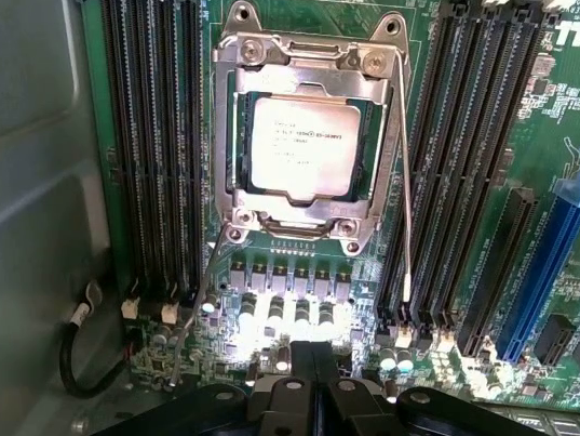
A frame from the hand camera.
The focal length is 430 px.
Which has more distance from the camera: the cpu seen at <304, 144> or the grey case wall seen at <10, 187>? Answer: The farther one is the cpu.
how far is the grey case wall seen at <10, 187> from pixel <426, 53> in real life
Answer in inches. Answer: The distance is about 6 in.
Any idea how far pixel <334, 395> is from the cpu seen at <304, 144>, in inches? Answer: About 4 in.
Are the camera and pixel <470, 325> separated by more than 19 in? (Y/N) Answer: N
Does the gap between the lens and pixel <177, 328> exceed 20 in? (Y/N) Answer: N
